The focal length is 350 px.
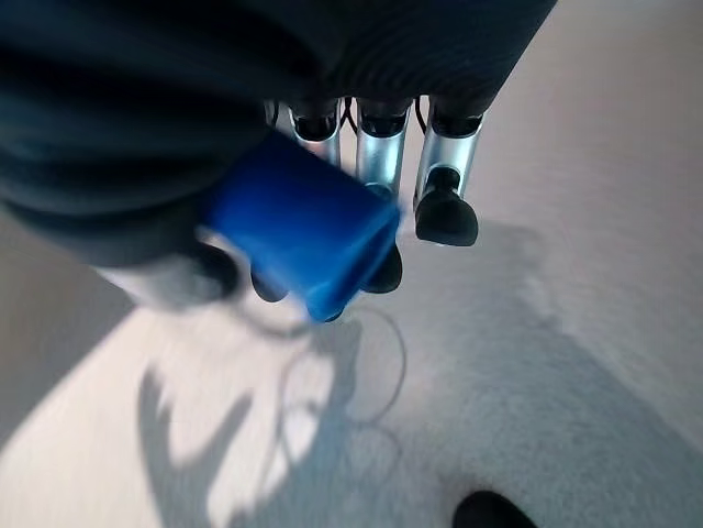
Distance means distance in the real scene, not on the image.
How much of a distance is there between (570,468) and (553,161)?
297 mm

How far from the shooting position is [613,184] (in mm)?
355

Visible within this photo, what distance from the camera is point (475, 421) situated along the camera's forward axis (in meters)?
0.321

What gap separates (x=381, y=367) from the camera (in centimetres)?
33.7

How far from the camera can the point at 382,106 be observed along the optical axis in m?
0.113

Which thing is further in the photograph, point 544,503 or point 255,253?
point 544,503

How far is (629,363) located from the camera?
316 millimetres

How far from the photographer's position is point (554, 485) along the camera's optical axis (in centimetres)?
30.2

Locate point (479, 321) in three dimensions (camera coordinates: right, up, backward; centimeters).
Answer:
(14.1, -4.0, -33.9)

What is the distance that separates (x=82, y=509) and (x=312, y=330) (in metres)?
0.256

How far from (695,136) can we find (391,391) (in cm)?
41.4

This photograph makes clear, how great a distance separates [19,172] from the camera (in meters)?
0.064

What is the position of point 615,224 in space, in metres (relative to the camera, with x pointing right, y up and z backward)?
(0.280, 0.056, -0.346)

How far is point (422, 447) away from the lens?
32.0 cm

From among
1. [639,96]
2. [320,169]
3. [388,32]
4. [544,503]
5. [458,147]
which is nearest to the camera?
[388,32]

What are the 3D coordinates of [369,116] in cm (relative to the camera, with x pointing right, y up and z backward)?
(1.2, 5.8, -12.2)

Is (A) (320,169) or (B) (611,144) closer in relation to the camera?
(A) (320,169)

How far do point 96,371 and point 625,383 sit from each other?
0.493 m

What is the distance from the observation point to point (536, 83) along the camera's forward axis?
39.0cm

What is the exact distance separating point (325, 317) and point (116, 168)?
0.063 m

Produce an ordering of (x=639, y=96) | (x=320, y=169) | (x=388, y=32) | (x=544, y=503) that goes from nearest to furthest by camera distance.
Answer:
1. (x=388, y=32)
2. (x=320, y=169)
3. (x=544, y=503)
4. (x=639, y=96)

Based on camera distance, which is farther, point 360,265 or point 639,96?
point 639,96

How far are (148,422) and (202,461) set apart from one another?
6.3cm
